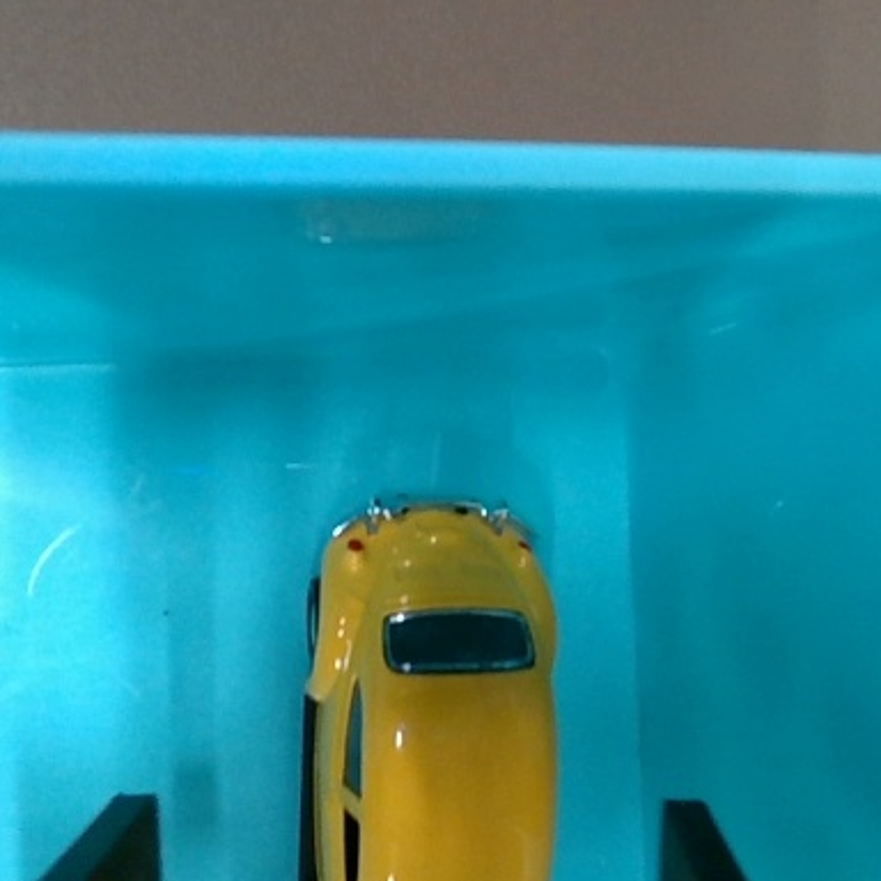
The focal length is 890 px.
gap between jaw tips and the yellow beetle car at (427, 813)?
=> 2.6cm
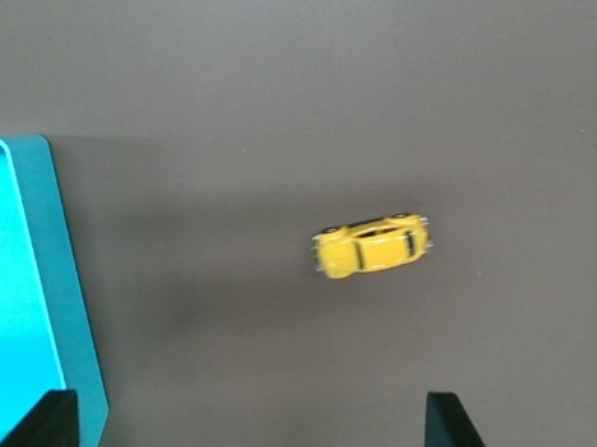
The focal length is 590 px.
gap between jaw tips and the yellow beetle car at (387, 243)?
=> 35.8cm
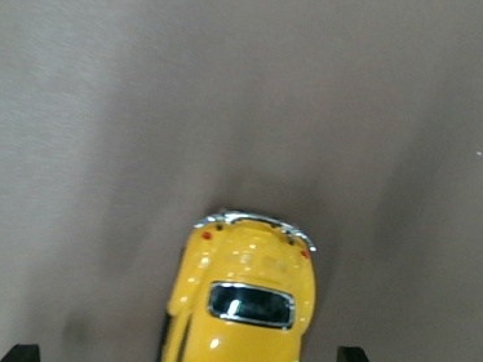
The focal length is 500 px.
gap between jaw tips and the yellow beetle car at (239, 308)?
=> 3.6cm
